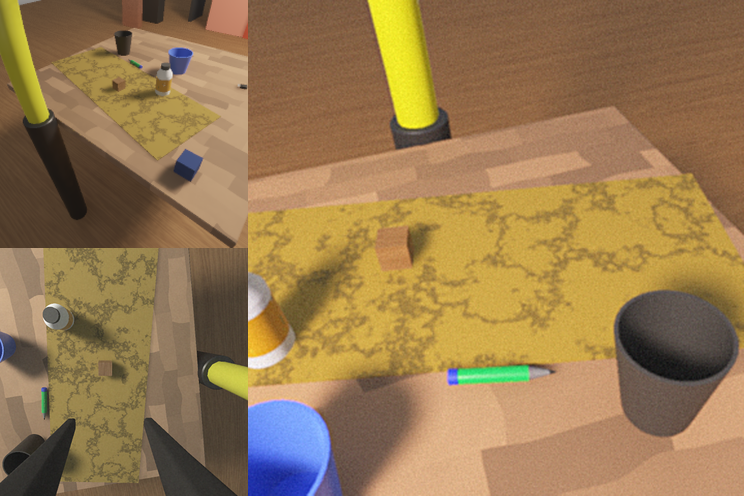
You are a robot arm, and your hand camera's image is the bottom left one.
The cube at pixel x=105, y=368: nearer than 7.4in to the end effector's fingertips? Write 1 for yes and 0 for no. 0
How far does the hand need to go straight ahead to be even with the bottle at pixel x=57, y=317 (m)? The bottle at pixel x=57, y=317 is 0.216m ahead.
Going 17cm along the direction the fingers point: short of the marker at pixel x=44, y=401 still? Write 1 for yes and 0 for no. 1
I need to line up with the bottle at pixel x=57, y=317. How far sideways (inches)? 3.8in left, approximately.
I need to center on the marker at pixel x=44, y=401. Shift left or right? The answer is left.
